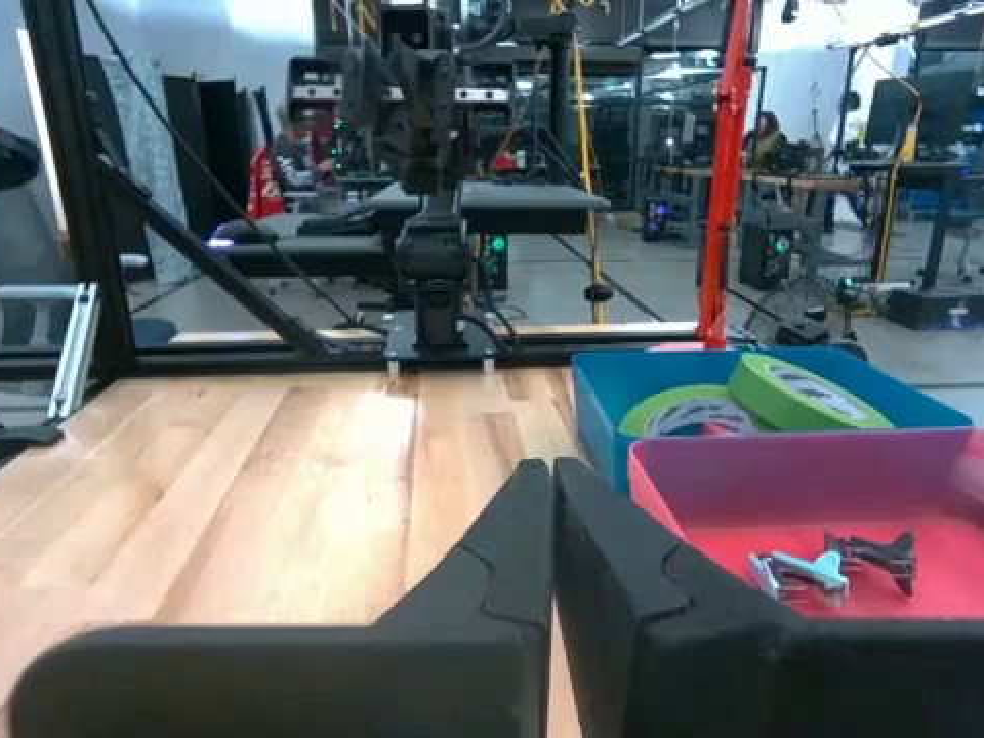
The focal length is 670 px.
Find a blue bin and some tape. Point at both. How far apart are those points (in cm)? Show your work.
Blue bin: pixel (622, 378), depth ≈ 59.6 cm
Tape: pixel (693, 406), depth ≈ 54.3 cm
Difference across the image ≈ 5.4 cm
Depth difference = 59.6 − 54.3 = 5.3 cm
Total distance = √(difference across the image² + depth difference²) = √(5.4² + 5.3²) = 7.6 cm
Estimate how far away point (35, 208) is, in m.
2.226
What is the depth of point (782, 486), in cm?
44.0
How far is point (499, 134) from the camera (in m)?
0.552
